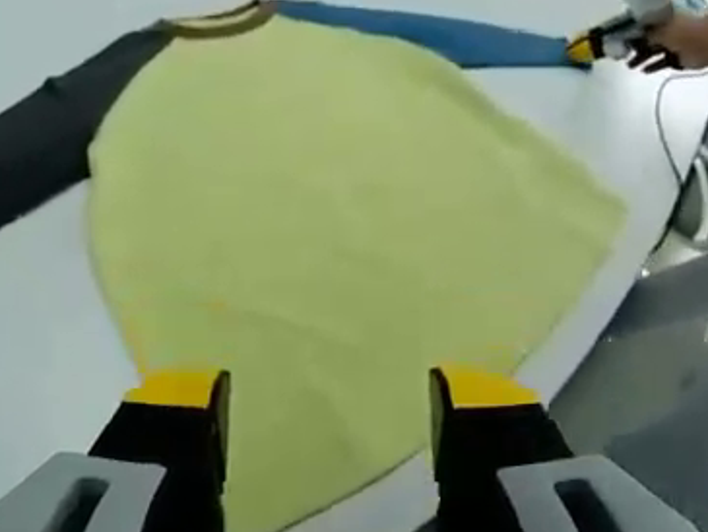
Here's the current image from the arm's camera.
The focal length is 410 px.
Input: At what distance from the camera does the blue sleeve at (429, 32) appear, in centimetres? No need to be exact. Number only.
Output: 41
Input: Please give distance of the blue sleeve at (429, 32) from the spot at (427, 286). Give it in centimetres. No need to be exact. Number only.
Output: 33
Input: Which is farther out, the spot at (546, 127) or the spot at (309, 156)?
Output: spot at (546, 127)
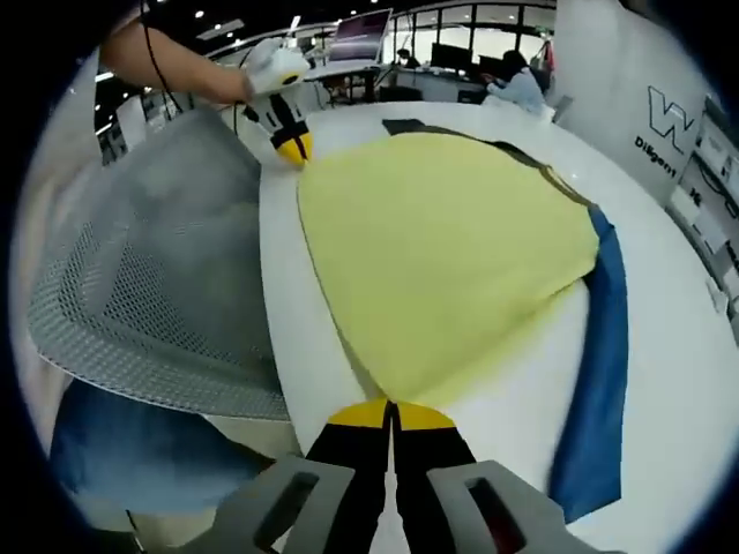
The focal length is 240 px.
Input: At what distance from the camera does the garment at (452, 254) appear, in centimetres? No need to be exact. Number only.
Output: 21
Input: Please give distance of the spot at (352, 384) from the garment at (452, 254). Give it in centimetres. No need to be exact. Number only.
Output: 14
Input: Which is farther out, the spot at (557, 317) or the spot at (545, 244)?
Output: spot at (545, 244)
